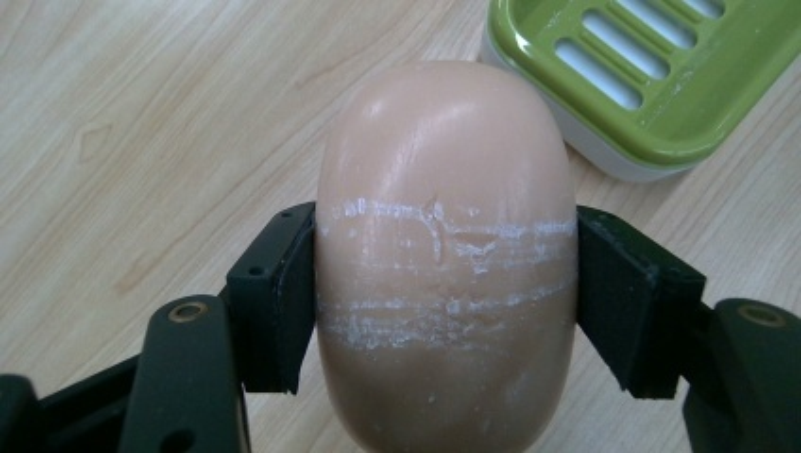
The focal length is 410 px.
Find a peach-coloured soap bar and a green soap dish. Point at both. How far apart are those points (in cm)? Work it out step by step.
Peach-coloured soap bar: at (446, 257), depth: about 7.0 cm
Green soap dish: at (652, 70), depth: about 16.5 cm
Gap across the image: about 11.7 cm
Depth gap = 16.5 - 7.0 = 9.5 cm
Distance = sqrt(gap across the image^2 + depth gap^2) = sqrt(11.7^2 + 9.5^2) = 15.1 cm
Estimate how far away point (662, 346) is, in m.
0.068
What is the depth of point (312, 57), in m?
0.185
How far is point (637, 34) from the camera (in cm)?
16.6
